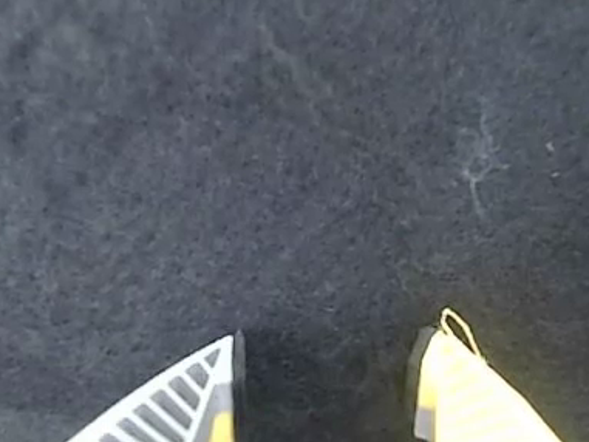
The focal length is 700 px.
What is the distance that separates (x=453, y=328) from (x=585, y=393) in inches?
0.98

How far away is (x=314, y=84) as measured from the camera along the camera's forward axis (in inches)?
4.20

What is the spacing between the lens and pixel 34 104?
4.29 inches

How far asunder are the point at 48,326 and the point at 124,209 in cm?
2.5

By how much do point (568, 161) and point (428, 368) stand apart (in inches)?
1.49

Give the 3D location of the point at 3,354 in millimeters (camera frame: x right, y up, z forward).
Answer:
(-50, -23, 119)

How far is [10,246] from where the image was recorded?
11.5cm

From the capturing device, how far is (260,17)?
0.344ft

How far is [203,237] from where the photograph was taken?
0.11 metres

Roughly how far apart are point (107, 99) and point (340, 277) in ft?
0.15

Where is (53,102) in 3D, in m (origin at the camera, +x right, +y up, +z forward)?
(-0.037, 0.018, 0.109)

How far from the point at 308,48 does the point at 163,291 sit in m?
0.04

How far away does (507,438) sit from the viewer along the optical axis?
0.09m

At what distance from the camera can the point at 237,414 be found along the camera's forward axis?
11.5 cm

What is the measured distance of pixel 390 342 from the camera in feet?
0.38

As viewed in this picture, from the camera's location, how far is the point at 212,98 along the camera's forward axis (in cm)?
10.8

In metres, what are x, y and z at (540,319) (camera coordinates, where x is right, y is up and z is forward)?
(0.040, -0.016, 0.115)

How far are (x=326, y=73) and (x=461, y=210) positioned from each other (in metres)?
0.03
